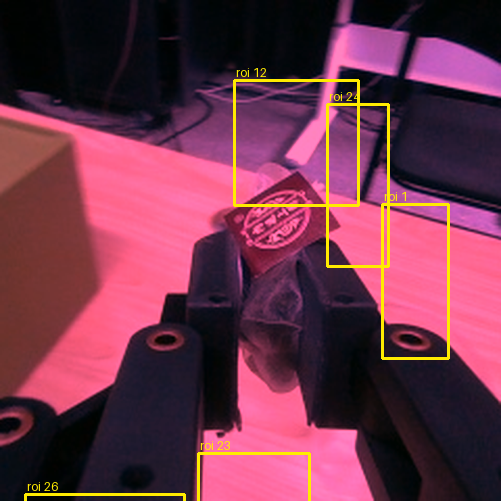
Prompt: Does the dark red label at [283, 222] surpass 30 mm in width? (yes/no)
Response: No.

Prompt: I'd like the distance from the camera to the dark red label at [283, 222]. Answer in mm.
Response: The camera's distance to the dark red label at [283, 222] comes out to 95 mm.

